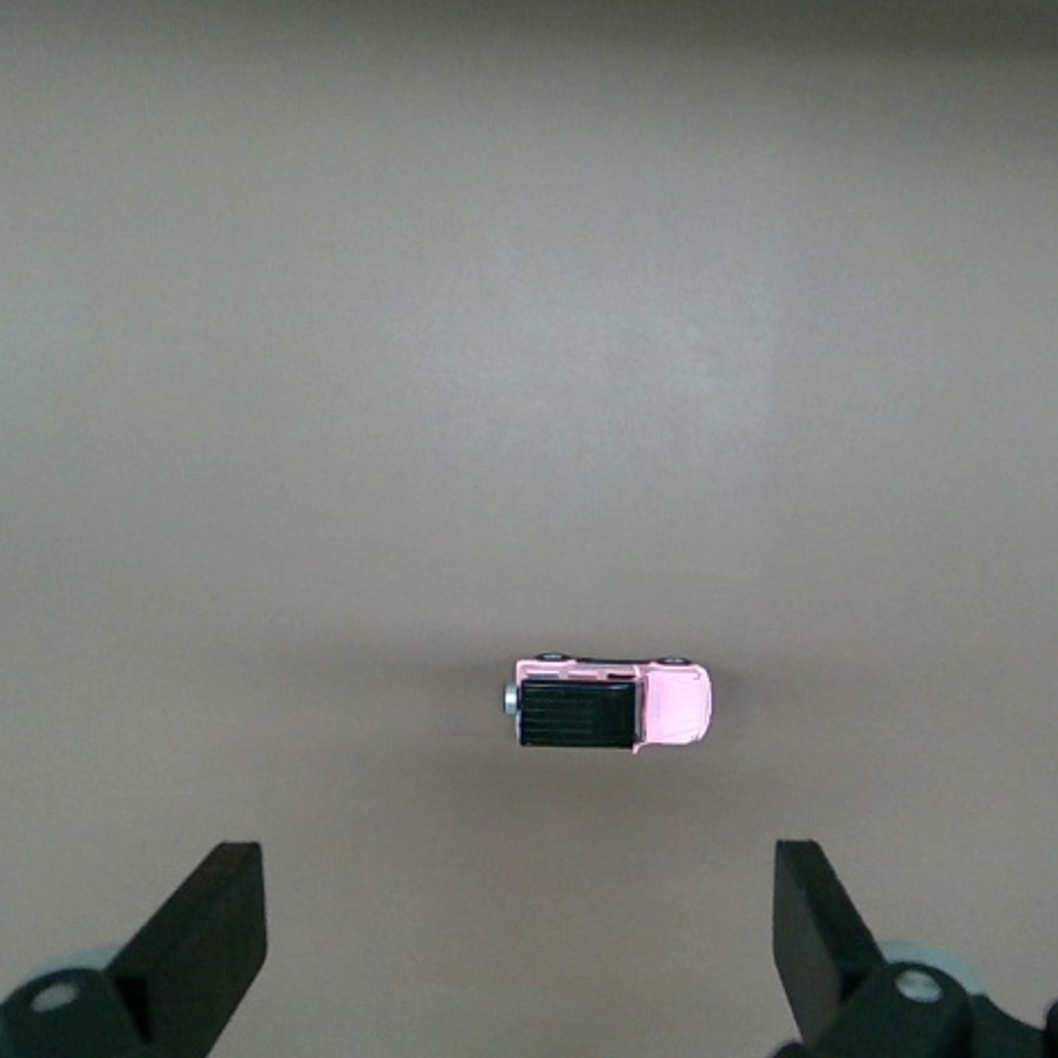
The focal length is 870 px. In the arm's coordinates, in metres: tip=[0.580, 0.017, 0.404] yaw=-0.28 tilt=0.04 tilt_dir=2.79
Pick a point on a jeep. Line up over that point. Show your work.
Jeep: pixel (613, 705)
Where the gripper would land: (584, 571)
Offset right in the image ≈ 0.019 m
Offset up in the image ≈ -0.076 m
Image right, in the arm's axes = (cos(yaw), sin(yaw)) = (cos(-0.28), sin(-0.28)) = (0.961, -0.276)
Image up, in the arm's axes = (-sin(yaw), cos(yaw)) = (0.276, 0.961)
Move = offset right * image right + offset up * image up = 0.019 * (0.961, -0.276) + (-0.076) * (0.276, 0.961) = (-0.003, -0.078) m
Goal = tip + move = (0.580, 0.017) + (-0.003, -0.078) = (0.577, -0.061) m
Length of the move = sqrt((-0.003)^2 + (-0.078)^2) = 0.078 m
Lined up to begin with (within 0.02 m)? 0.078 >= 0.02, so no
